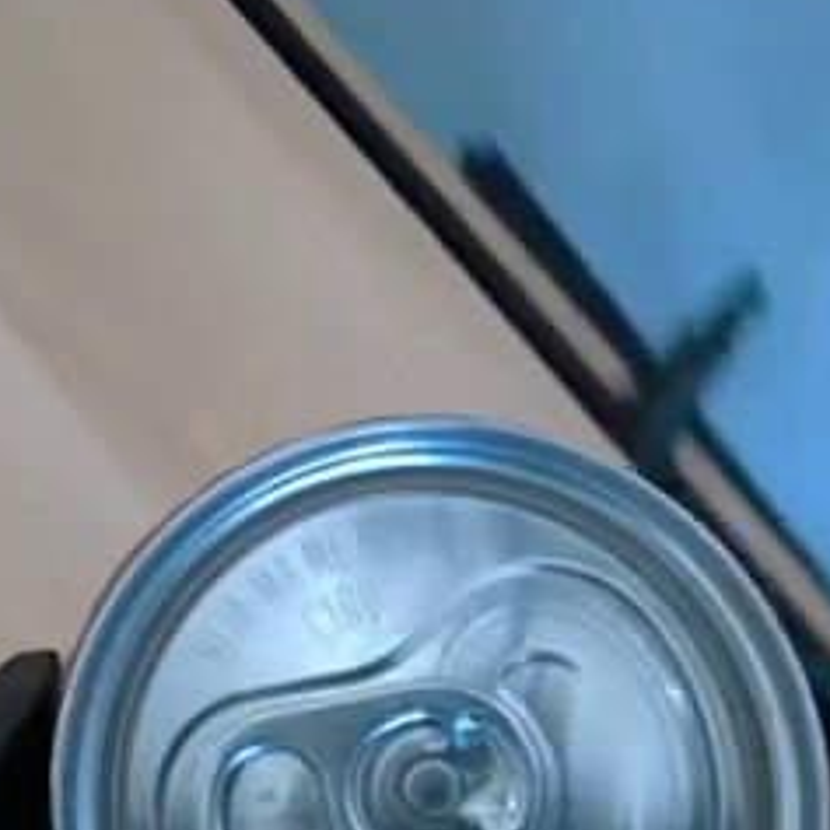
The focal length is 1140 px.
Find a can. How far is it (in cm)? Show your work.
Pixel: (446, 775)
Opposite edges: (54, 791), (824, 791)
Size in the image = 824 − 54 = 770 px
Real size ≈ 5.1 cm
Distance = focal length × real size / size in the image = 1140 × 5.1 / 770 = 7.6 cm
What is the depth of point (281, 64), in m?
0.321
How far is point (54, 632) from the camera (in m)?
0.288
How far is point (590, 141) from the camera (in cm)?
113.3
